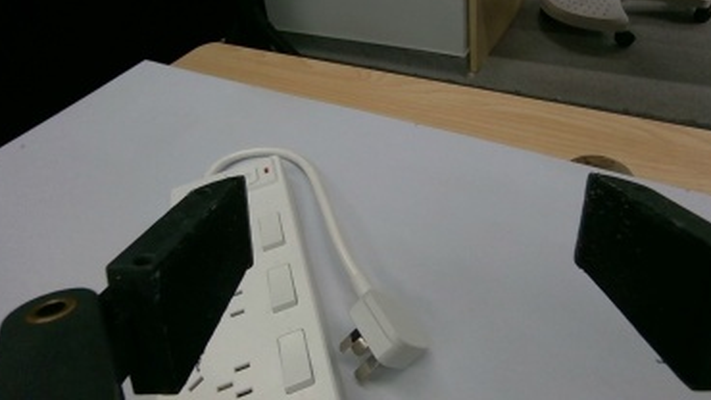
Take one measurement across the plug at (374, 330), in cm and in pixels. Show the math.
True size ≈ 3.9 cm
Endpoints: (355, 301), (400, 369)
Size in pixels = √((400 − 355)² + (369 − 301)²) = 82 px
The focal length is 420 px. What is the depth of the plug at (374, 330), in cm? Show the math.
Depth = focal length × true size / size in pixels = 420 × 3.9 / 82 = 20.0 cm
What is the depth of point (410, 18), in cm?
147.4
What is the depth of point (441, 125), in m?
0.392
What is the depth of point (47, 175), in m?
0.395
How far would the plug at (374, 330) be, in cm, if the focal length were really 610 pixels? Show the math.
Depth = focal length × true size / size in pixels = 610 × 3.9 / 82 = 29.0 cm
